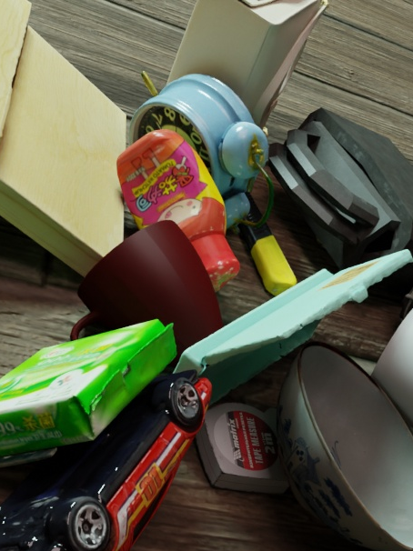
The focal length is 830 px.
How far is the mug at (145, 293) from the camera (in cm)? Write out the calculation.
Edge pixels: (75, 324), (223, 323)
Real span ≈ 10.4 cm
Span in pixels = √((223 - 75)² + (324 - 323)²) = 148 px
Distance from the camera = focal length × real span / span in pixels = 830 × 10.4 / 148 = 58.3 cm
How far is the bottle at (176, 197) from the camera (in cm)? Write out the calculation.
Edge pixels: (139, 139), (222, 286)
Real span ≈ 13.8 cm
Span in pixels = √((222 - 139)² + (286 - 139)²) = 169 px
Distance from the camera = focal length × real span / span in pixels = 830 × 13.8 / 169 = 67.8 cm
